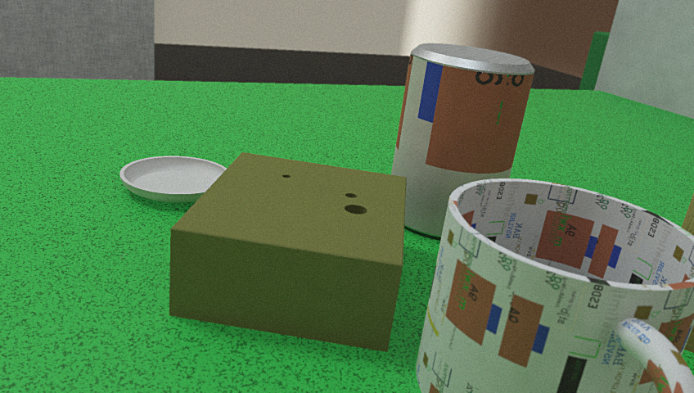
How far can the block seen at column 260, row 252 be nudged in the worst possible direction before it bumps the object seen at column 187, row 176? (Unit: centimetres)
2.3
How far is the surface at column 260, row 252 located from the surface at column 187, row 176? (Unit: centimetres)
18.3
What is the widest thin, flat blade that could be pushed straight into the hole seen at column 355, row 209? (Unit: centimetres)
1.1
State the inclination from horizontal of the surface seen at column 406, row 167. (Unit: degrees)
90
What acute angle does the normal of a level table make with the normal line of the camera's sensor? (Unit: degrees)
68
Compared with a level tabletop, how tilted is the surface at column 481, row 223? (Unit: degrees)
90
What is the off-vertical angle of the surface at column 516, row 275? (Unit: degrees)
0
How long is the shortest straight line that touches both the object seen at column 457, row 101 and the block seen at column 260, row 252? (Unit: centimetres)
1.8
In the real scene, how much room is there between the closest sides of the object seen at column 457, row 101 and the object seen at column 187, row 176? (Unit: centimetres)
10.3
